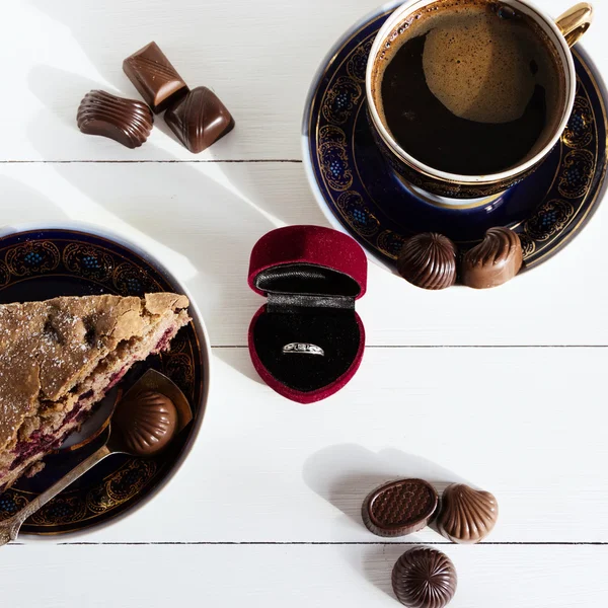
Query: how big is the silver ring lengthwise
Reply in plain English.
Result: 0.019 m or so.
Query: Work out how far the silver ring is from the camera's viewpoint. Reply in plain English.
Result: It's 0.490 m away.
